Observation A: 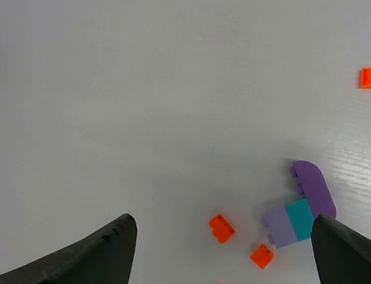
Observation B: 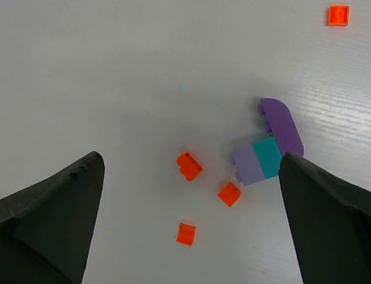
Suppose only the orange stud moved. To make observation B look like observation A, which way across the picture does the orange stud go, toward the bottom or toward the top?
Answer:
toward the bottom
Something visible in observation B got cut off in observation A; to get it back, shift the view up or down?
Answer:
down
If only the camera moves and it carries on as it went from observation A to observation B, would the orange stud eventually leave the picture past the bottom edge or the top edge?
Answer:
the top edge
